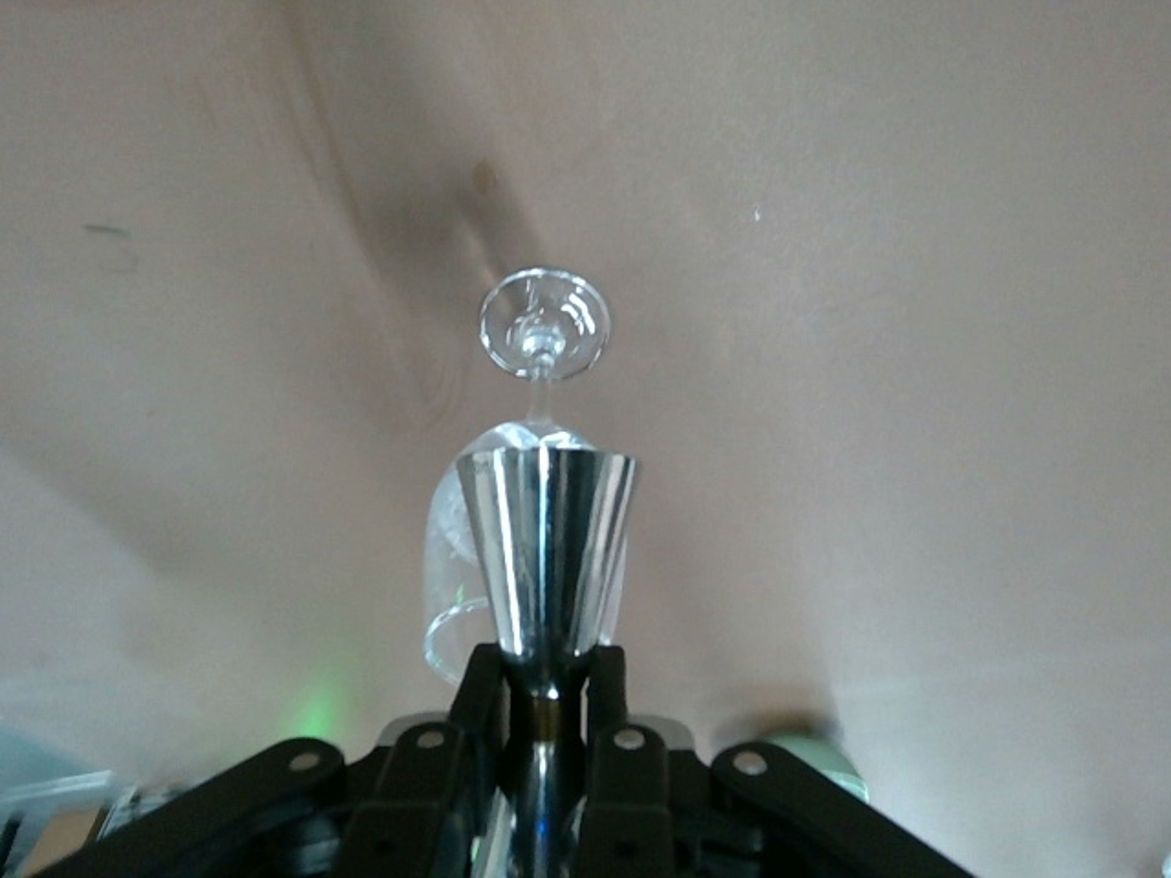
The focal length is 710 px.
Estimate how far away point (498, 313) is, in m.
0.374
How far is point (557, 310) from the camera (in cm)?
37.1
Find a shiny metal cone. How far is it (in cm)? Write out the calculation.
Position in the image: (546, 507)
Edges: (530, 692), (548, 448)
Size in pixels = sqrt((548 - 530)**2 + (692 - 448)**2) = 245 px
True size ~ 5.0 cm
Depth = focal length * true size / size in pixels = 710 * 5.0 / 245 = 14.5 cm
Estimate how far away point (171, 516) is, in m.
0.487
